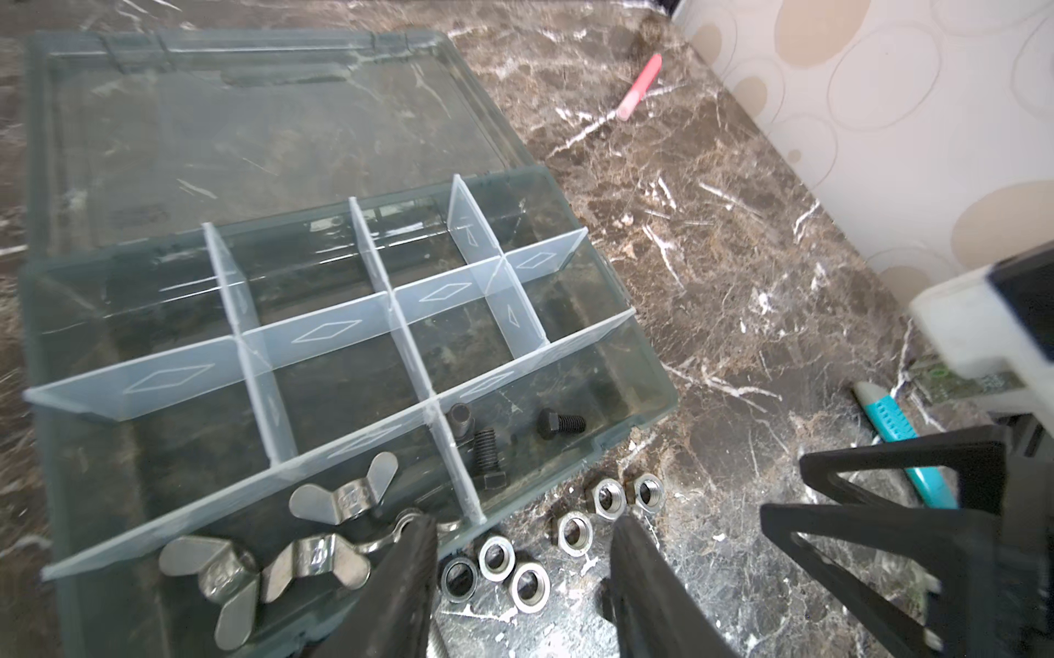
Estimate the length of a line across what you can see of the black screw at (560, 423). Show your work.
Actual span ≈ 3.5 cm
Opposite edges: (537, 423), (586, 423)
Span in the image = 586 - 537 = 49 px
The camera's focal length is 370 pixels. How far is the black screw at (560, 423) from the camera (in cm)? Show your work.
Depth = focal length × actual span / span in the image = 370 × 3.5 / 49 = 26.4 cm
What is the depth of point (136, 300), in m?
0.211
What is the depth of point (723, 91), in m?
0.518
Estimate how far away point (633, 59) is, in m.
0.482
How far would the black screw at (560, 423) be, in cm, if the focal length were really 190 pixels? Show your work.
Depth = focal length × actual span / span in the image = 190 × 3.5 / 49 = 13.6 cm
